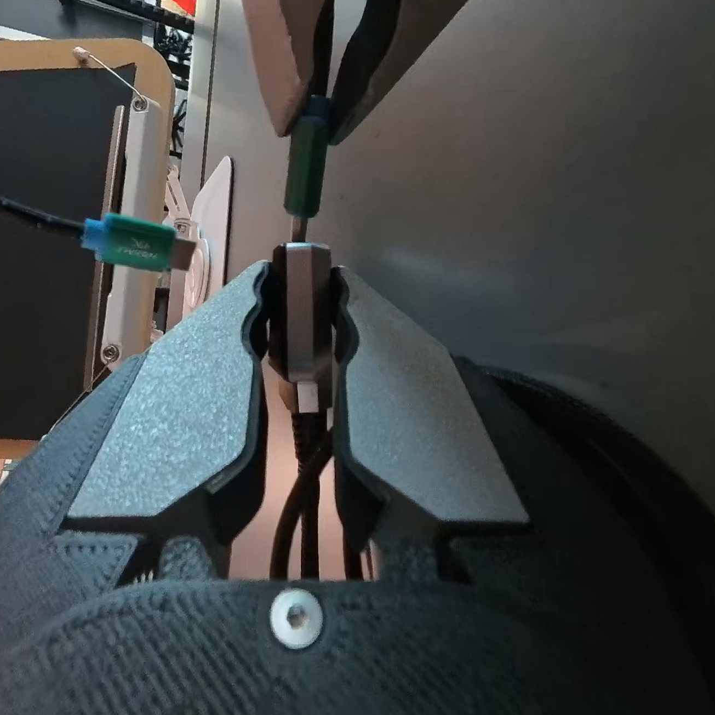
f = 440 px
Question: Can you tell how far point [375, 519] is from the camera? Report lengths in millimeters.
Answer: 75

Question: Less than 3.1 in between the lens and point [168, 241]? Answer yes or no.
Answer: No.

